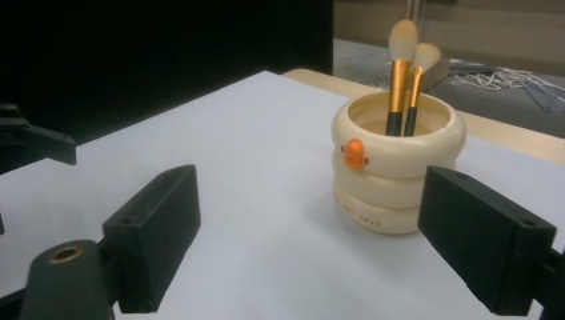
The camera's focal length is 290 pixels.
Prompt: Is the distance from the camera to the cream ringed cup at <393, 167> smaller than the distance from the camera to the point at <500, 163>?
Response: Yes

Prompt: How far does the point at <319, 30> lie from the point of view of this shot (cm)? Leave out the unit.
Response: 129.6

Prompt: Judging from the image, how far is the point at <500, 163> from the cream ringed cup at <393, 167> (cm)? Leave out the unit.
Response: 19.4

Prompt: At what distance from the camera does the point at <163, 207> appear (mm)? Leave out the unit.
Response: 74

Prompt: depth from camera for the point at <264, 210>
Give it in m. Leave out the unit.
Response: 0.296

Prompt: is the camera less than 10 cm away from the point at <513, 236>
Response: Yes

